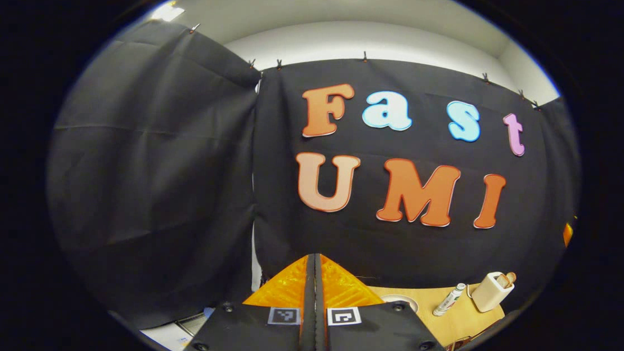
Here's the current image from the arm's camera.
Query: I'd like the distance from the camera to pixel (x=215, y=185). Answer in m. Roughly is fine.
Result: ~0.78 m.
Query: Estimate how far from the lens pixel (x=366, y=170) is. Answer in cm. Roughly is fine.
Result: ~78 cm.
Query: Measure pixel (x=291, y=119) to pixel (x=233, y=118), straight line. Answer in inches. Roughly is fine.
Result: ~13 in.
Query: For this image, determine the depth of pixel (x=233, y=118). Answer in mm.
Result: ~897 mm.
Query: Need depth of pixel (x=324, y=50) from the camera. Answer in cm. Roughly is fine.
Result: ~96 cm.
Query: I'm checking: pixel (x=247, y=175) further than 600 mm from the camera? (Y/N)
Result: Y.
